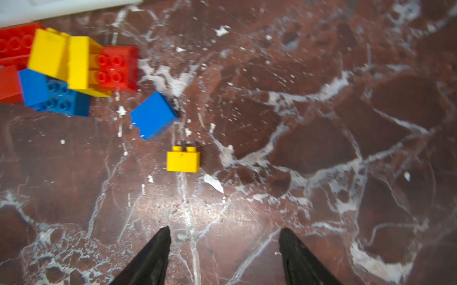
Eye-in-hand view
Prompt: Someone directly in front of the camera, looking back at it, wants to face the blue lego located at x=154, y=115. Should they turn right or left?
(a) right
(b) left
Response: a

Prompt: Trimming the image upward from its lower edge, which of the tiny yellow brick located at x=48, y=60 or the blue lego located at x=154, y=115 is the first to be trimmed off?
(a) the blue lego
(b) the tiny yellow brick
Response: a

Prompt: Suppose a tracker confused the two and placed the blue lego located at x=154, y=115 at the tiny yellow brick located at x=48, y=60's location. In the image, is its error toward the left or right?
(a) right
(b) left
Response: b

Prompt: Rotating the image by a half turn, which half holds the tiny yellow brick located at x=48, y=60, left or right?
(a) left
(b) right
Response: b

